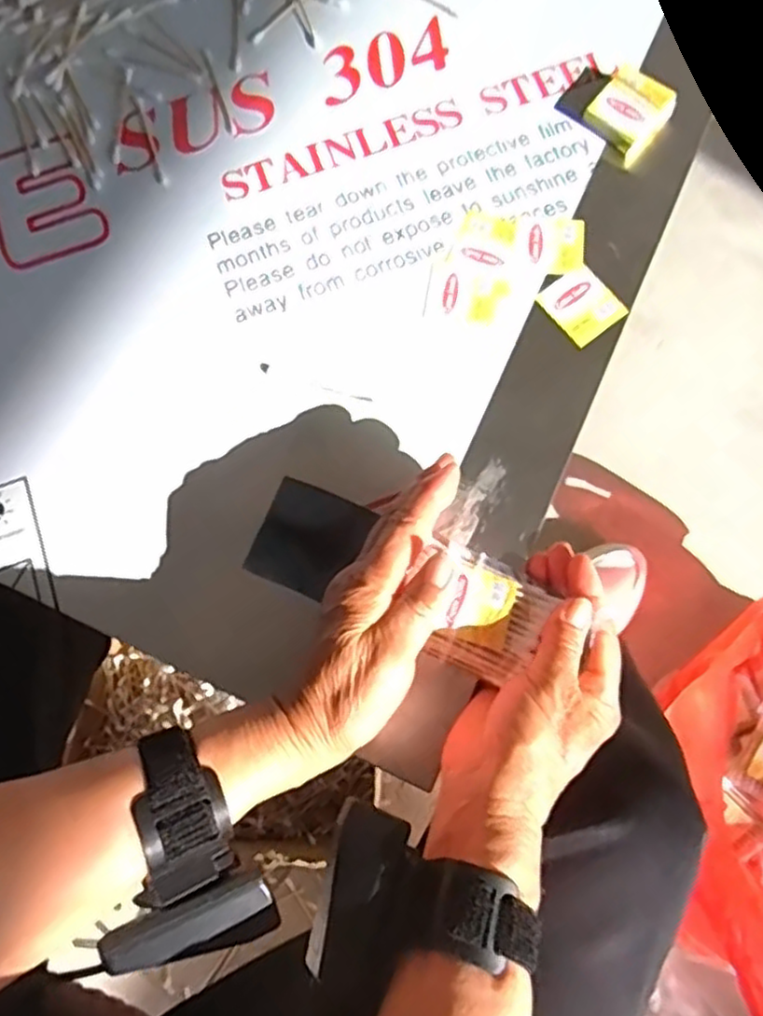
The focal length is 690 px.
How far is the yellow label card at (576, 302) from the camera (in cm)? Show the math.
Edges: (557, 278), (606, 331)
Actual size ≈ 4.4 cm
Apparent size = √((606 − 557)² + (331 − 278)²) = 72 px
Distance from the camera = focal length × actual size / apparent size = 690 × 4.4 / 72 = 42.2 cm
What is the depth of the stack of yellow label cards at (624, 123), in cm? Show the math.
Edges: (676, 93), (619, 165)
Actual size ≈ 6.0 cm
Apparent size = √((676 − 619)² + (165 − 93)²) = 92 px
Distance from the camera = focal length × actual size / apparent size = 690 × 6.0 / 92 = 45.0 cm
